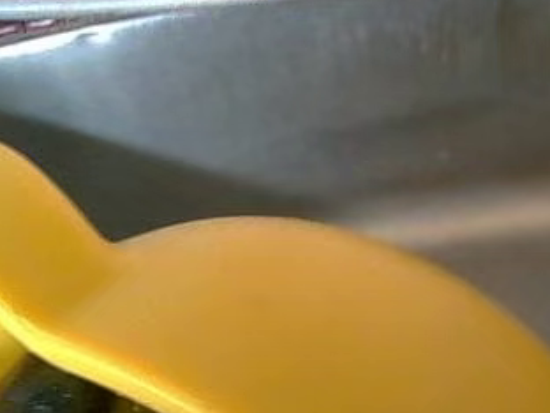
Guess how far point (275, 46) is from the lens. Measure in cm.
28 centimeters
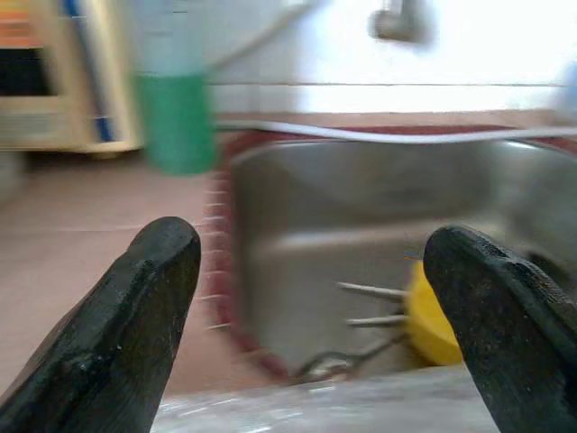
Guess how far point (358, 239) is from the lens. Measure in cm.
47 centimeters
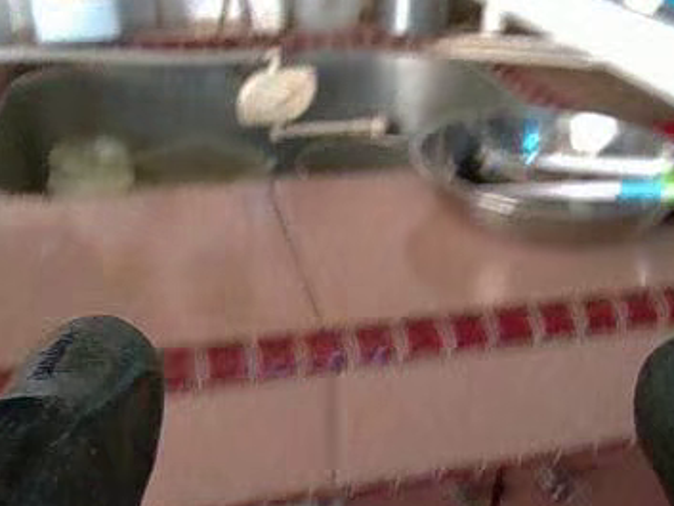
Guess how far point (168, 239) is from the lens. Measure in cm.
34 centimeters
